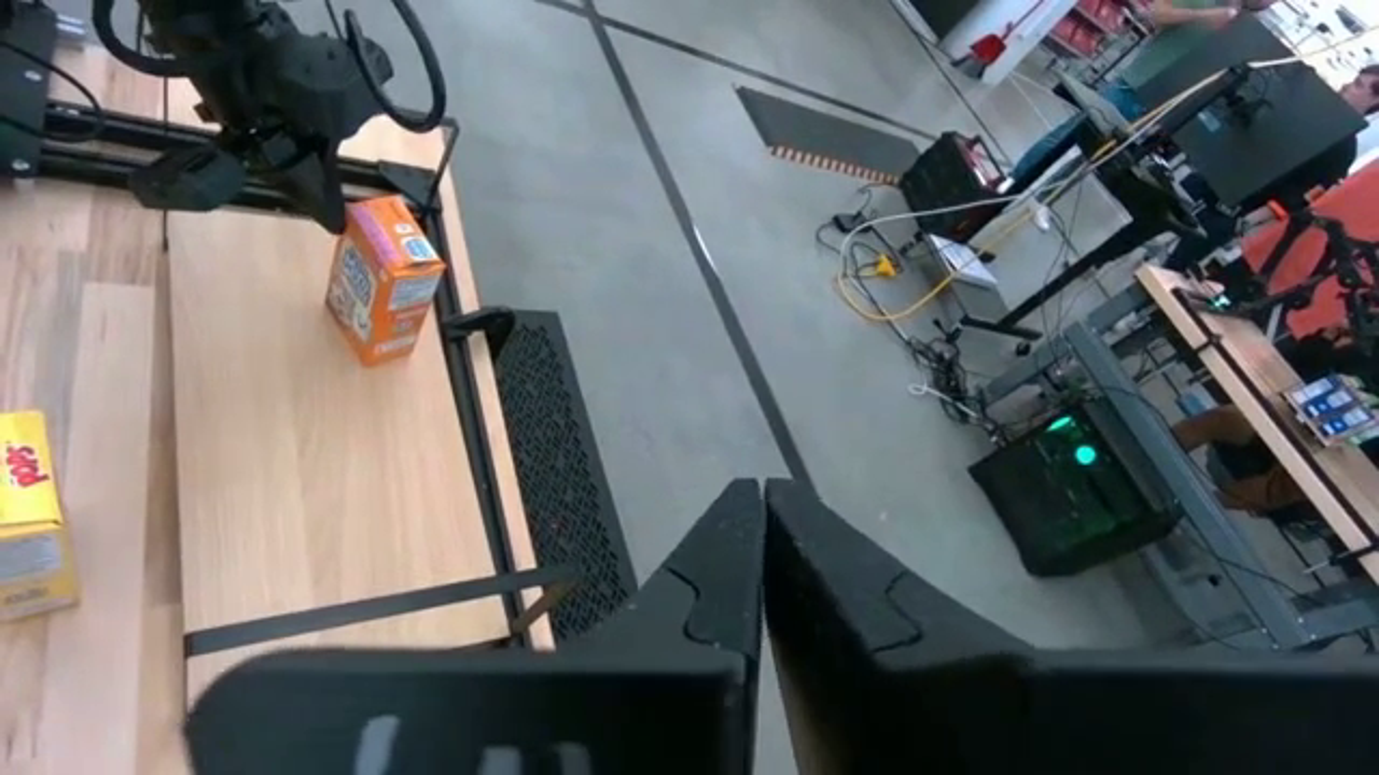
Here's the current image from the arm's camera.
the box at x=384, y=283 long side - 5in
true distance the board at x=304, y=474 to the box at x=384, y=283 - 6in
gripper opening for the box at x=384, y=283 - 3in
